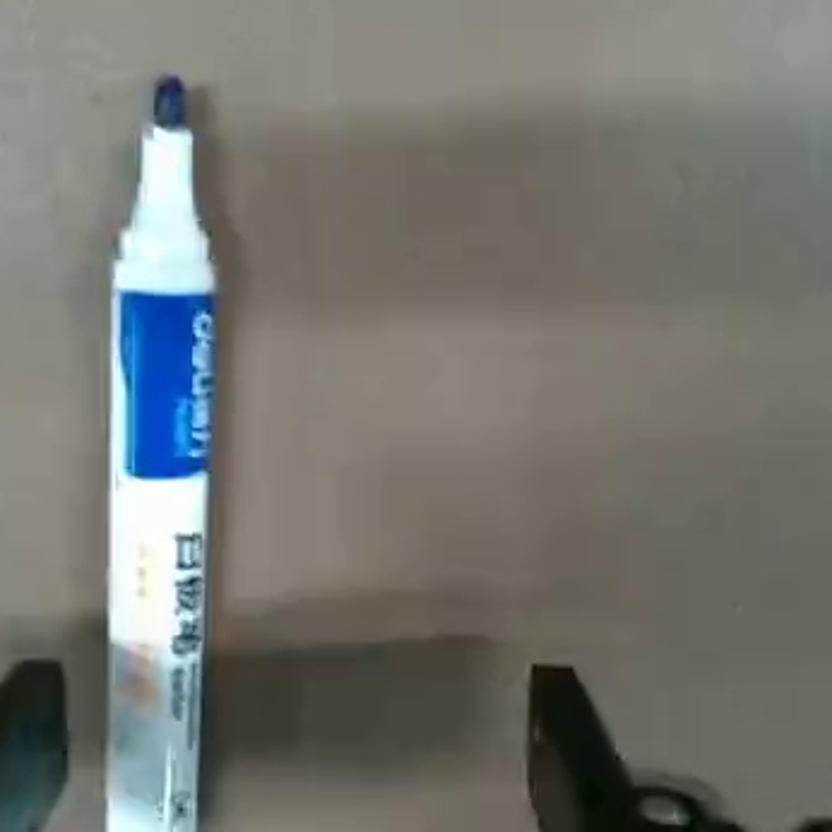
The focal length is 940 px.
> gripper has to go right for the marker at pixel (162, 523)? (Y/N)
N
